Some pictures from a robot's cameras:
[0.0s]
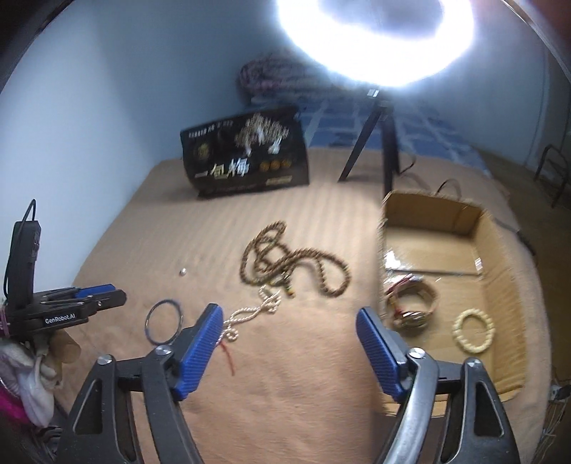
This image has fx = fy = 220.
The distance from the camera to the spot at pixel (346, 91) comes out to 816 mm.
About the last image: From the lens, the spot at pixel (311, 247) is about 308 mm away.
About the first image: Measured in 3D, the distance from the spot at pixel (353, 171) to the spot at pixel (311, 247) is 216 mm.
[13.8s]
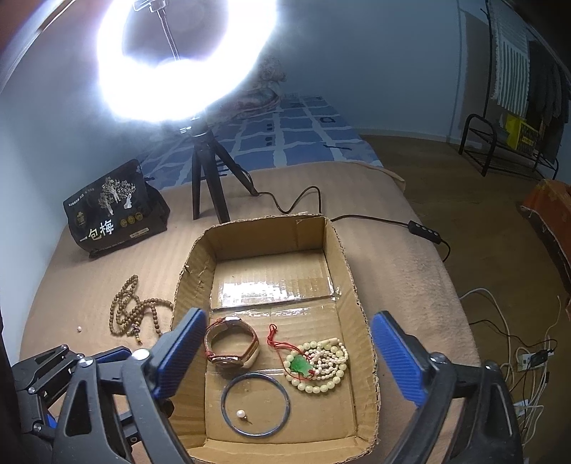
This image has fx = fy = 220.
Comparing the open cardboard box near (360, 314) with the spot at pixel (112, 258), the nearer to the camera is the open cardboard box near (360, 314).
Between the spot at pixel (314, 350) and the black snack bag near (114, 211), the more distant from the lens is the black snack bag near (114, 211).
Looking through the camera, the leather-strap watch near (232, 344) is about 226 mm away.
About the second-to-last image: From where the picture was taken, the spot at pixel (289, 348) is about 222 mm away.
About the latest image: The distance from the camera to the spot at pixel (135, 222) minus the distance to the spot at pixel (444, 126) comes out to -936 mm.
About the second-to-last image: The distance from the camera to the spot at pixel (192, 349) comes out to 76 mm.
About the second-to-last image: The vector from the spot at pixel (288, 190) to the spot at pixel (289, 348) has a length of 282 mm.
